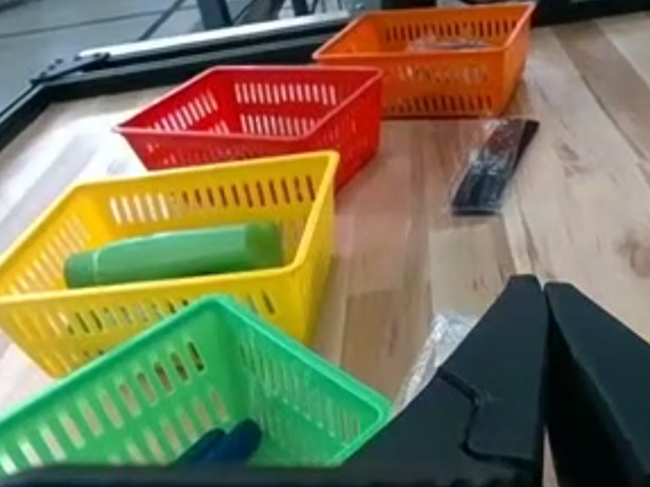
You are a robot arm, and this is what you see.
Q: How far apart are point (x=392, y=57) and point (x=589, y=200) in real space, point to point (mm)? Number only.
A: 236
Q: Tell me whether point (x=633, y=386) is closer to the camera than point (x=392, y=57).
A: yes
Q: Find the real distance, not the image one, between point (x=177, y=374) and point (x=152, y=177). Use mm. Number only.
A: 194
